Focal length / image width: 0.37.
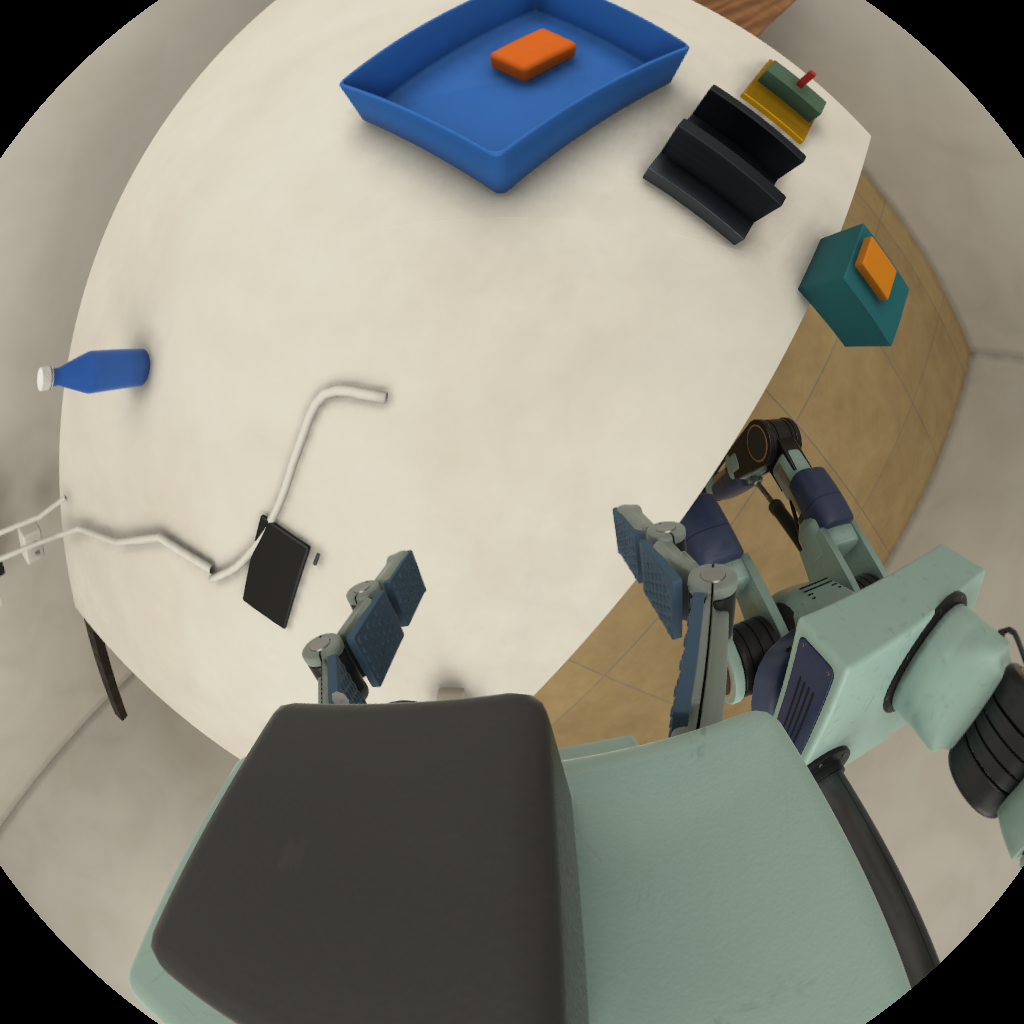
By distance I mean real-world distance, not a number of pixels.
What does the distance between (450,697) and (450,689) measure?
0.050 ft

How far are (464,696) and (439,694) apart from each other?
3.3 cm

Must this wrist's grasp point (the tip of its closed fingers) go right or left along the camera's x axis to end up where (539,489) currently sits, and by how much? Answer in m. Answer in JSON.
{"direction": "right", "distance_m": 0.026}

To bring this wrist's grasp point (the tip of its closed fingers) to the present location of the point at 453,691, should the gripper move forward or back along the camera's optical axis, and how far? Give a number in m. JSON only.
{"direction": "forward", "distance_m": 0.278}

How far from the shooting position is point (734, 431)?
0.342 metres

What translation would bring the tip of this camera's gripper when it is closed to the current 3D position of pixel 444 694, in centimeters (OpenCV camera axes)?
(-8.9, 21.3, 27.2)

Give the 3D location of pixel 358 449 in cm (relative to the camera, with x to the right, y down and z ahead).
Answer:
(-15.7, -6.4, 35.9)

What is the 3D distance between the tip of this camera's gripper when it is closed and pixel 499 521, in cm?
21.0

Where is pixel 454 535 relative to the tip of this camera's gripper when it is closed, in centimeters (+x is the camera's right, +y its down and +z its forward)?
(-6.1, 0.0, 21.6)

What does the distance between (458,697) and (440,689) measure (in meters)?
0.030

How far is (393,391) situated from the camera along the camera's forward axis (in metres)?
0.340

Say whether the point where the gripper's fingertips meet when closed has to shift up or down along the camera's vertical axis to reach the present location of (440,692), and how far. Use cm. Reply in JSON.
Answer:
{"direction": "down", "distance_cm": 21.2}

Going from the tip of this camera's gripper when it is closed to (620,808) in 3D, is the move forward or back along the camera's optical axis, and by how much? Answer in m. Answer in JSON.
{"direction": "back", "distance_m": 0.137}

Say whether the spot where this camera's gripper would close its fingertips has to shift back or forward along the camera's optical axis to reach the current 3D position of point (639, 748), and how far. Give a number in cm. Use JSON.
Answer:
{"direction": "back", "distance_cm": 12.9}

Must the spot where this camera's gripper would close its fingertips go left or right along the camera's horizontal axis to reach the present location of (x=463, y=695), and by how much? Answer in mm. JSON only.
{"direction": "left", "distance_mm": 64}

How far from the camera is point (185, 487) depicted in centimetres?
37.7

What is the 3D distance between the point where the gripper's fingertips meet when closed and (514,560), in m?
0.225

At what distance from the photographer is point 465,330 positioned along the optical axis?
32.1cm

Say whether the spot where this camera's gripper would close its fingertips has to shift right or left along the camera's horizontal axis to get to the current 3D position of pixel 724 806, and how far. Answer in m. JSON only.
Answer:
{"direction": "right", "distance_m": 0.023}

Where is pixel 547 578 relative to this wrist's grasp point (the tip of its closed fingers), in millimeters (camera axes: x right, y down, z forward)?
(37, 48, 229)
